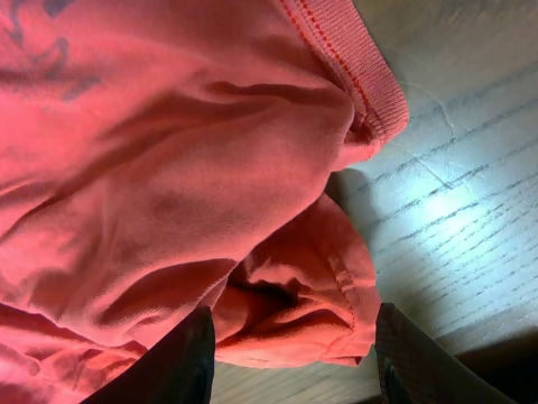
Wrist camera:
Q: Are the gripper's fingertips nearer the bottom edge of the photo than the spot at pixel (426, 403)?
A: No.
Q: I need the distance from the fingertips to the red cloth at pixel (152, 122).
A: 10.8 cm.
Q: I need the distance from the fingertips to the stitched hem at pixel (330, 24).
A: 10.8 cm.
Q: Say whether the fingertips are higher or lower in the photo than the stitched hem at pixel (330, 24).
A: Lower.
